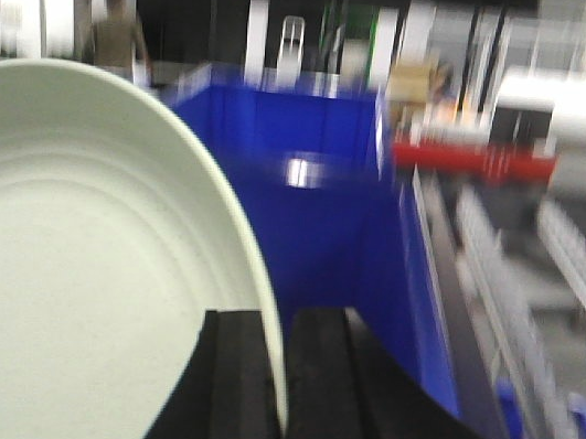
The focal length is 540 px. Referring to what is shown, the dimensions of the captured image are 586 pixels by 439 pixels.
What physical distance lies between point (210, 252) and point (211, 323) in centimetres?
5.1

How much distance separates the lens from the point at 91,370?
0.17m

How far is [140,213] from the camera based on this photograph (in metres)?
0.17

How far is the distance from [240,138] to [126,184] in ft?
2.78

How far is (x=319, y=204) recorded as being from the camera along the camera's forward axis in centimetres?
57.1

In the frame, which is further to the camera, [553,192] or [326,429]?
[553,192]

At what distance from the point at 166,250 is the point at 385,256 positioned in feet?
1.37

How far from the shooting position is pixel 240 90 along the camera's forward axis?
38.79 inches

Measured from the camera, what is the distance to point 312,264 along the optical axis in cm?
59.9

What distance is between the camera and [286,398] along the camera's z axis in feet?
0.29

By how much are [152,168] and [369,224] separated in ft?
1.39

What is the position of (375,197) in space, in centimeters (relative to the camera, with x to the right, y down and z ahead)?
(8.5, -2.2, 56.2)

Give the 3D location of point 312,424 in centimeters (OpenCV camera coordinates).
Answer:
(0.3, 3.1, 8.3)

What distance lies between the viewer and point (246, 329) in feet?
0.35

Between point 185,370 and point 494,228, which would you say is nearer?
point 185,370

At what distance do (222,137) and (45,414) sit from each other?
0.87 metres

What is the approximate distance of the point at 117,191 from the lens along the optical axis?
175mm

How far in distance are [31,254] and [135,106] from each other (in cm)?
6.5

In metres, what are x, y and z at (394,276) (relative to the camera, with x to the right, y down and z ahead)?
(0.088, 0.049, 0.480)

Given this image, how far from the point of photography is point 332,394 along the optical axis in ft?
0.29

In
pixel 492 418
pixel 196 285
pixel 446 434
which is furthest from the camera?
pixel 492 418

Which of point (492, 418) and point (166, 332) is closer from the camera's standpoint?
point (166, 332)

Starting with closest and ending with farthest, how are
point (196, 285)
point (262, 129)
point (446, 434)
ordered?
point (446, 434), point (196, 285), point (262, 129)
